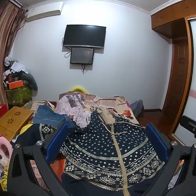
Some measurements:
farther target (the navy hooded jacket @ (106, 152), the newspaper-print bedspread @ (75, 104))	the newspaper-print bedspread
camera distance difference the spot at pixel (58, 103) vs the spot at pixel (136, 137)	37.7 centimetres
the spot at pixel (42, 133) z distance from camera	36.7 centimetres
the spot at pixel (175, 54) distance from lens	144.4 centimetres
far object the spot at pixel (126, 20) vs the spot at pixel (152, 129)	the spot at pixel (126, 20)
